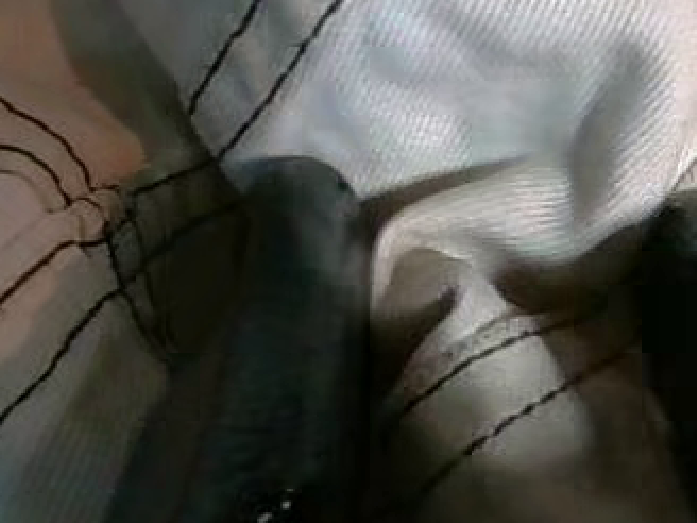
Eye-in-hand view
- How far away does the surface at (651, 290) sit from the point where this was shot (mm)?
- roughly 86 mm
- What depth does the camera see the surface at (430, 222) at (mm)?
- roughly 91 mm
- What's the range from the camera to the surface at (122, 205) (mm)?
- roughly 97 mm
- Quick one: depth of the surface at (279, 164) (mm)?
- roughly 93 mm
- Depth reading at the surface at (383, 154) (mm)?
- roughly 91 mm
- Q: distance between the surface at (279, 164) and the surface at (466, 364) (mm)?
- roughly 30 mm
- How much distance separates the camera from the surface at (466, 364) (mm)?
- roughly 81 mm
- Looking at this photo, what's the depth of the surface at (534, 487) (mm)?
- roughly 77 mm
